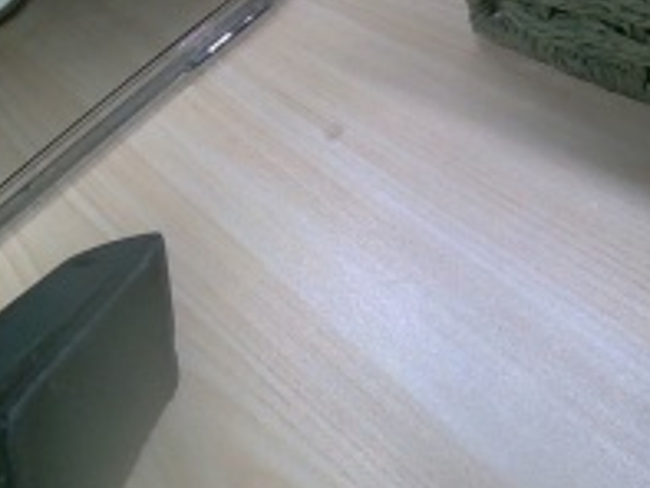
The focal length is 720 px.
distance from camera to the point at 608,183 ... 16.2 cm
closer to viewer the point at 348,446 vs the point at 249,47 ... the point at 348,446
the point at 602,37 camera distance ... 16.6 cm
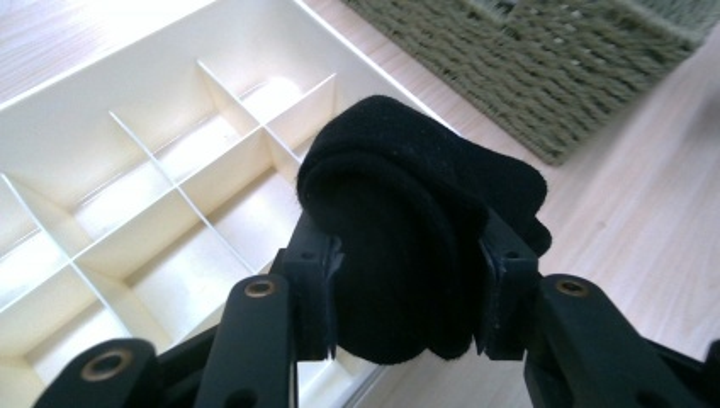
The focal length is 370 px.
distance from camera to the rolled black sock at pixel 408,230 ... 7.9 cm
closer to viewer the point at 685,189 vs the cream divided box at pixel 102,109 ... the cream divided box at pixel 102,109
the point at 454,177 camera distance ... 8.1 cm
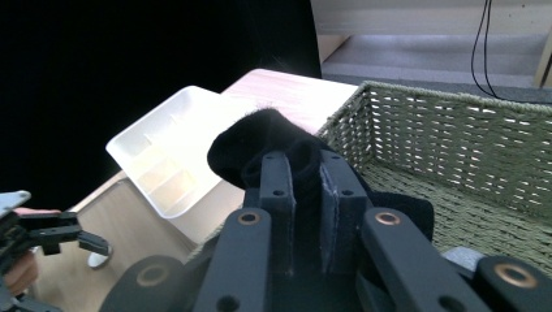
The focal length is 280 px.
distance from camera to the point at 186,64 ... 142.3 cm
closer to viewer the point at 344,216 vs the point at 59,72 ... the point at 344,216
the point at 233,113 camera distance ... 49.0 cm
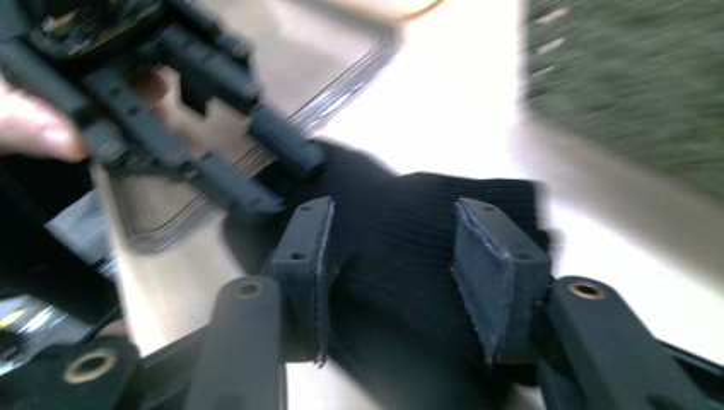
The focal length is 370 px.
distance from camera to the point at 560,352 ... 6.1 cm
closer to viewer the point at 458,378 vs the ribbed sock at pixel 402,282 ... the point at 458,378
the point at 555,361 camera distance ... 6.3 cm
